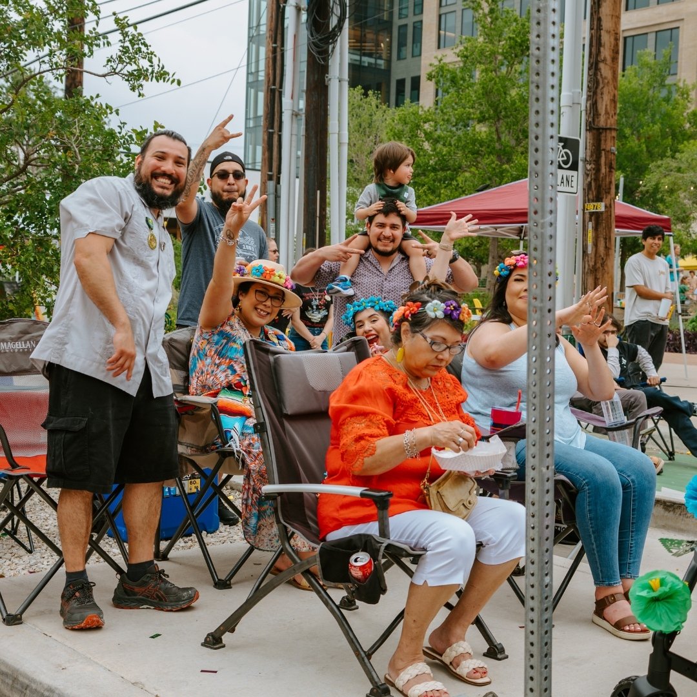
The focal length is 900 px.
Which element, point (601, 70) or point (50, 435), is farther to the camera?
point (601, 70)

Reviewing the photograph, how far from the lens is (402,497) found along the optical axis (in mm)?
3078

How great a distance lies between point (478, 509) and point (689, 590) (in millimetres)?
904

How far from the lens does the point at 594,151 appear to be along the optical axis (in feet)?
25.9

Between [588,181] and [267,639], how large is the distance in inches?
227

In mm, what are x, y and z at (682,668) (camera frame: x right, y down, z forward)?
(896, 858, 2412)

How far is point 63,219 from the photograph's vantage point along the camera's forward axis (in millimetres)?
3473

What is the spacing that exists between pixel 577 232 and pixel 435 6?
1912 inches

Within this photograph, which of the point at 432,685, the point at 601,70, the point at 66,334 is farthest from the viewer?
the point at 601,70

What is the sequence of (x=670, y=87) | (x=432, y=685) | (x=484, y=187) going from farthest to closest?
(x=670, y=87) → (x=484, y=187) → (x=432, y=685)

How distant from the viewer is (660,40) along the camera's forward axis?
45.2 m

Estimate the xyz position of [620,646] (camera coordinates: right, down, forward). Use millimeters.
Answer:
(1032, 1130, 3410)

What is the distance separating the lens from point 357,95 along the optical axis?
3797cm

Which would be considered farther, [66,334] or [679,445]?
[679,445]

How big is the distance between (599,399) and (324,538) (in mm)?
1659

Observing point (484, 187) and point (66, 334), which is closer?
point (66, 334)

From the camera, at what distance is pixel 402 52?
58031 mm

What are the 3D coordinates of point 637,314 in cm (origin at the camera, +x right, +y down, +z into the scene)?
(303, -35, 941)

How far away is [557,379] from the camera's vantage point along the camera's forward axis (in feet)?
13.0

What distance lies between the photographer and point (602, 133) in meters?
7.86

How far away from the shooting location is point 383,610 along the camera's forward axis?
3787mm

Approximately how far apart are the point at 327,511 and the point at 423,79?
53552 mm

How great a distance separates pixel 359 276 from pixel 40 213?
2216 millimetres
